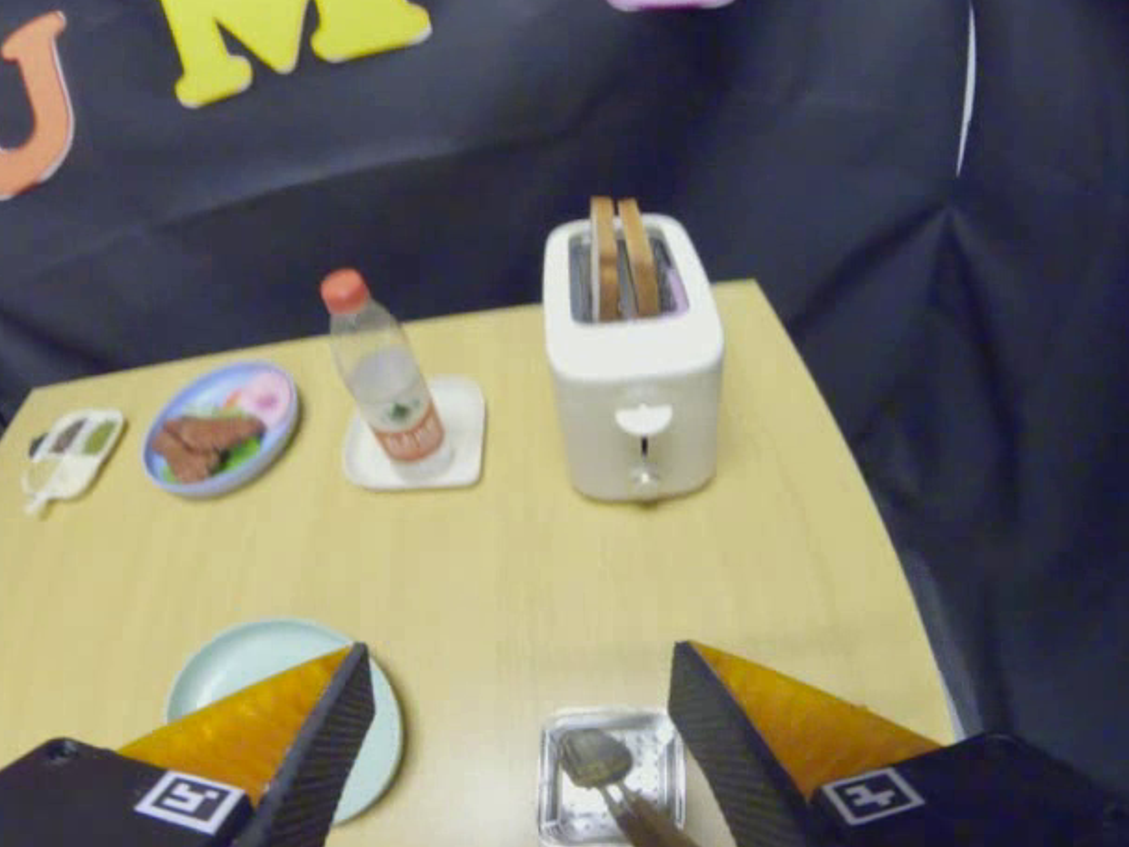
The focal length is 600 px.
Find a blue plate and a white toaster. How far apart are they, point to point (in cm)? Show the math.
Blue plate: pixel (249, 385), depth ≈ 65.7 cm
White toaster: pixel (635, 366), depth ≈ 37.5 cm
Difference in the image plane ≈ 39.6 cm
Depth difference = 65.7 - 37.5 = 28.2 cm
Straight-line distance = √(difference in the image plane² + depth difference²) = √(39.6² + 28.2²) = 48.6 cm
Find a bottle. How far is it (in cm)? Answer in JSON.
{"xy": [364, 329], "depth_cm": 41.3}
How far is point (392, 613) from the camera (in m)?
0.437
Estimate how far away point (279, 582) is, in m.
0.468
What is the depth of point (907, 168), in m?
0.612
